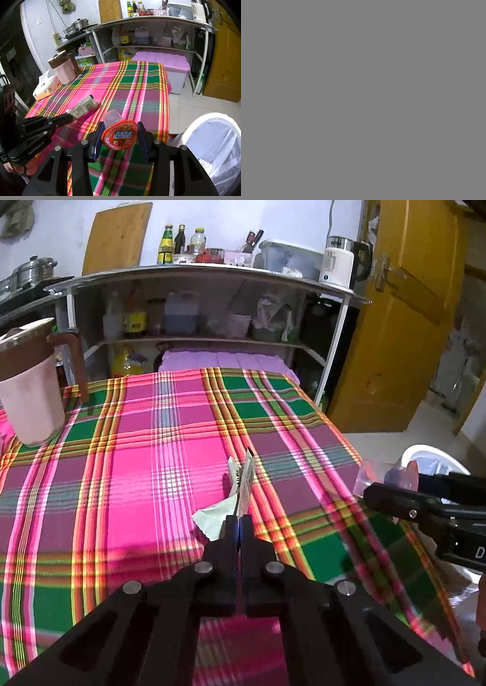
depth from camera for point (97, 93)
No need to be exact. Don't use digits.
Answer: two hundred fifty-eight millimetres
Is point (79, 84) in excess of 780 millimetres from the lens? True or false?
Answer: false
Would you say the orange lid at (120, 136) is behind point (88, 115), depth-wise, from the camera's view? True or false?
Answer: false
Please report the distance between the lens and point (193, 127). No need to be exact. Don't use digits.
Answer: one hundred twenty-five millimetres
